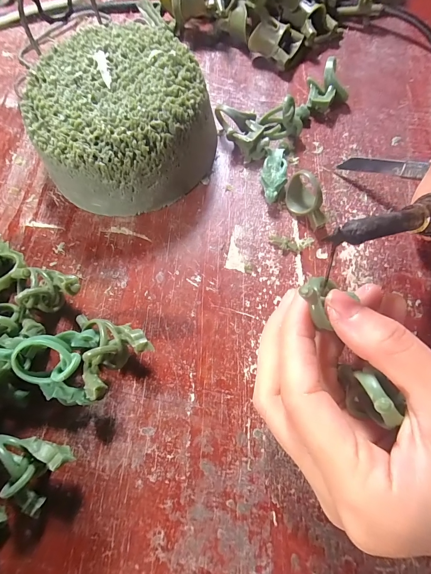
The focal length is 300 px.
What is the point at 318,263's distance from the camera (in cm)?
17.4

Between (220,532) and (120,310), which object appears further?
(120,310)

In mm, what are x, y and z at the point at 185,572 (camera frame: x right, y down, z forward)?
(-13, 126, 132)

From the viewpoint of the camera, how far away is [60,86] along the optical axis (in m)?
0.163

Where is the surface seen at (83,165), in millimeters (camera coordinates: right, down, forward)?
(-68, -63, 155)

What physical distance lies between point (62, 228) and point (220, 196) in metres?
0.101

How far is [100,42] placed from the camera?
0.552 ft

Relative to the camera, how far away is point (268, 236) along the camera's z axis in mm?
181

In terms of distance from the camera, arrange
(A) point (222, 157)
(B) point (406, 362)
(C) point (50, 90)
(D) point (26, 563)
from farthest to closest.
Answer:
(A) point (222, 157), (C) point (50, 90), (D) point (26, 563), (B) point (406, 362)

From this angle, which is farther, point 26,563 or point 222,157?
point 222,157

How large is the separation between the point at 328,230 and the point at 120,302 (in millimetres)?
130

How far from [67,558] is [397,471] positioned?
14.5cm

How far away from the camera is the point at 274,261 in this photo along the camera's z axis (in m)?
0.176

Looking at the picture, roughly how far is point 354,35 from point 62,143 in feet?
0.768

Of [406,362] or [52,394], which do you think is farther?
[52,394]

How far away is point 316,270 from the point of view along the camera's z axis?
0.173 meters

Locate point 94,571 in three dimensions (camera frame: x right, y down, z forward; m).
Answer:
(-0.054, 0.126, 0.133)

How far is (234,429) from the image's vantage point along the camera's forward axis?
0.148 metres

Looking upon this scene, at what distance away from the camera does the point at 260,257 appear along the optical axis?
17.7 centimetres

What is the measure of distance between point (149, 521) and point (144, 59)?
237 millimetres

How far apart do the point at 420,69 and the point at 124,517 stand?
0.337 metres

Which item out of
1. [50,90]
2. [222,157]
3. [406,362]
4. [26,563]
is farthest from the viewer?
[222,157]

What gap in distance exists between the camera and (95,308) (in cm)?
17.0
